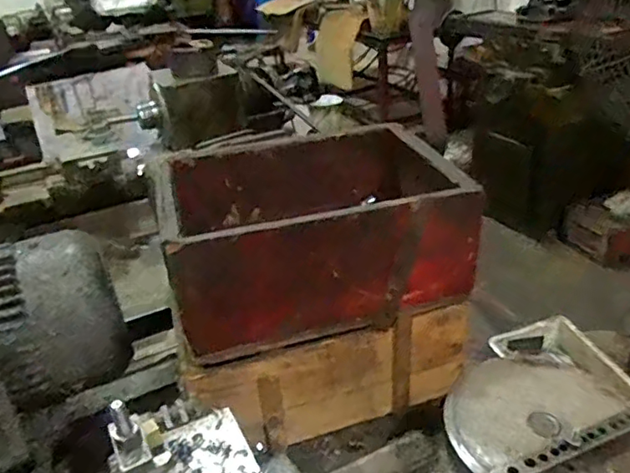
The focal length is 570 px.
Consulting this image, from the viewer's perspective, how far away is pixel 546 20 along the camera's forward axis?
223.5 cm

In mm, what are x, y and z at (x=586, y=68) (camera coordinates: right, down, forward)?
(1047, -648, 2177)

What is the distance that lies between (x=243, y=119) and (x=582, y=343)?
3.072 ft

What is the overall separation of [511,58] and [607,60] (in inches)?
13.68

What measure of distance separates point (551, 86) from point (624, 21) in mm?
340

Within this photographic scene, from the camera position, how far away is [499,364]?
0.627 metres

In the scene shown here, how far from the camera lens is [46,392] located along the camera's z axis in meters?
0.632

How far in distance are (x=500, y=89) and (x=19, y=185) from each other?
1922 millimetres

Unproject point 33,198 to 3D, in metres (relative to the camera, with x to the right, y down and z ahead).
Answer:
(-0.610, -0.082, 1.223)

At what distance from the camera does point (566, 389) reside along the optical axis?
0.600 m

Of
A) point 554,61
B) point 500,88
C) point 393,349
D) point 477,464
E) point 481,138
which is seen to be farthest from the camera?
point 481,138

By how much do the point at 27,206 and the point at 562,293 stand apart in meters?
2.085

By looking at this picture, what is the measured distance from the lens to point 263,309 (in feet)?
2.025

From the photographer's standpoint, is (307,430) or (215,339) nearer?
(215,339)

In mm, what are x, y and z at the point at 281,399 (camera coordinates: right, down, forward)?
(-40, 196, 683)

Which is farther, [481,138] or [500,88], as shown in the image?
[481,138]

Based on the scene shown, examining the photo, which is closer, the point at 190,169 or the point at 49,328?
the point at 49,328

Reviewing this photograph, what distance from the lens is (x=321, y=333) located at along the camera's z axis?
2.153 ft

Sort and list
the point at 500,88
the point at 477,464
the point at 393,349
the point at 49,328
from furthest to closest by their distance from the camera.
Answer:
1. the point at 500,88
2. the point at 393,349
3. the point at 49,328
4. the point at 477,464

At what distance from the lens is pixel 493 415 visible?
57.6 cm

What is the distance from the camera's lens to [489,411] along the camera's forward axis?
58.0 centimetres

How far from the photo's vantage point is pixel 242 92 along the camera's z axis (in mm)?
1361

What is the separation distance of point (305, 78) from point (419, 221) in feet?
3.080
